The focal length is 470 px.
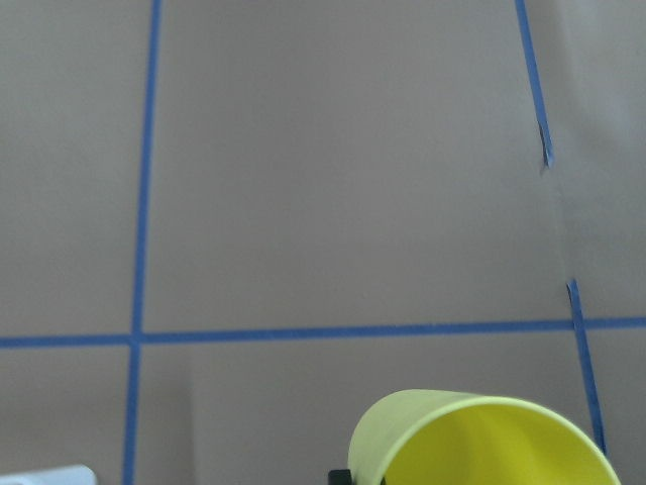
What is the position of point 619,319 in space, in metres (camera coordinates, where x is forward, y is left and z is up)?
(0.429, -0.271, -0.068)

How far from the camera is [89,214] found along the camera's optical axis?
45.1 cm

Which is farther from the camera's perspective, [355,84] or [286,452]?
[355,84]

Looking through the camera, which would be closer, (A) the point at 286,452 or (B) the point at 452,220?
(A) the point at 286,452

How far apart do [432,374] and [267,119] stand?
0.294 metres

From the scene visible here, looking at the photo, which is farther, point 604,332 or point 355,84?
point 355,84

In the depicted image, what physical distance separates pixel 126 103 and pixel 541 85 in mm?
434

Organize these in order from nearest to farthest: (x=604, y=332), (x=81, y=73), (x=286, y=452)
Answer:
1. (x=286, y=452)
2. (x=604, y=332)
3. (x=81, y=73)

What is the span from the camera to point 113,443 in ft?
1.303

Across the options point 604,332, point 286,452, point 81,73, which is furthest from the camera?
point 81,73

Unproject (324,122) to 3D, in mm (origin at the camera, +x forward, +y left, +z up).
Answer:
(481, -1, 125)

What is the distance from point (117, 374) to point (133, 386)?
0.060 feet

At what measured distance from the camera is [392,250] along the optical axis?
44.5 cm

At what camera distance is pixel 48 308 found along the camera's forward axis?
427 millimetres

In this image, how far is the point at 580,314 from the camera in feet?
1.409

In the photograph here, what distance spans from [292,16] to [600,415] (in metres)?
0.496

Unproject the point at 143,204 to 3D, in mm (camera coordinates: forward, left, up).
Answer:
(455, 174, 39)

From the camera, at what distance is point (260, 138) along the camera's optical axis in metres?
0.475

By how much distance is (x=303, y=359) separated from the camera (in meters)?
0.417

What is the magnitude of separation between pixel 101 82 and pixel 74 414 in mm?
328

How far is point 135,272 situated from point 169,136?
5.55 inches

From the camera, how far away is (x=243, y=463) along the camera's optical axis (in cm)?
39.4

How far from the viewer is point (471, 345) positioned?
1.383 feet
